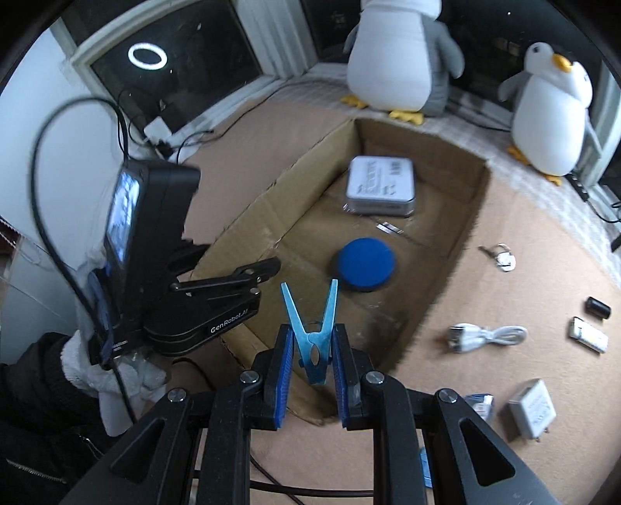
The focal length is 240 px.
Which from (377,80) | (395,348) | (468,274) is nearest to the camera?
(395,348)

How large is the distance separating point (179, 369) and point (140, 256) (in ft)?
0.629

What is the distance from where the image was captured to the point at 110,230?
0.106 metres

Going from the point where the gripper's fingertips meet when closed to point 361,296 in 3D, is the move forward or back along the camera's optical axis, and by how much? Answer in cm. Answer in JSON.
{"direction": "forward", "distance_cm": 7.8}

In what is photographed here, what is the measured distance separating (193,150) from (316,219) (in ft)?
1.171

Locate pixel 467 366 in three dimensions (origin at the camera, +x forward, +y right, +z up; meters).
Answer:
(0.161, 0.134, -0.083)

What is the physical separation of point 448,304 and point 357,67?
0.377m

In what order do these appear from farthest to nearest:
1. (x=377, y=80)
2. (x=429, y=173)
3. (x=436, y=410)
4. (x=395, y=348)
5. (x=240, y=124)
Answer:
1. (x=240, y=124)
2. (x=377, y=80)
3. (x=429, y=173)
4. (x=395, y=348)
5. (x=436, y=410)

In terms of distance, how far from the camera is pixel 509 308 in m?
0.168

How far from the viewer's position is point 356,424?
65mm

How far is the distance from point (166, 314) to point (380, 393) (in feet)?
0.387

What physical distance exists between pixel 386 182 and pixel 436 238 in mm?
74

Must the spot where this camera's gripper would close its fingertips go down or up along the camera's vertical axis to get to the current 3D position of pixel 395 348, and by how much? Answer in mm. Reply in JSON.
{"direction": "down", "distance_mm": 23}

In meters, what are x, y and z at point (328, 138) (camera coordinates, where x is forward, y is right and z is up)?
(0.228, 0.017, 0.140)

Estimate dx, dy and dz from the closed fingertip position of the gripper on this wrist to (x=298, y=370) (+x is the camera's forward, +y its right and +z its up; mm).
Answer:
(63, -12, -49)

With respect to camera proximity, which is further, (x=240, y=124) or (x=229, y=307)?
(x=240, y=124)

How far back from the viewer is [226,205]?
31.1 cm

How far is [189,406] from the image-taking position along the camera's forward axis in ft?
0.205

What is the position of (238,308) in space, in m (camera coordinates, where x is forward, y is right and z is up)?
(0.150, -0.048, -0.026)

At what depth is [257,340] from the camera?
0.689 feet

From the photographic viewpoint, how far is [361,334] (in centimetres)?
19.1

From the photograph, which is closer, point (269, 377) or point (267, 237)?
point (269, 377)

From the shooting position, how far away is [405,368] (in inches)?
6.95

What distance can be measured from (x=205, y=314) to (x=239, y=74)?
25.21 inches

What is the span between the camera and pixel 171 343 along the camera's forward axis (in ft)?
0.358

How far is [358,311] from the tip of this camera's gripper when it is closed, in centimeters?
8.2
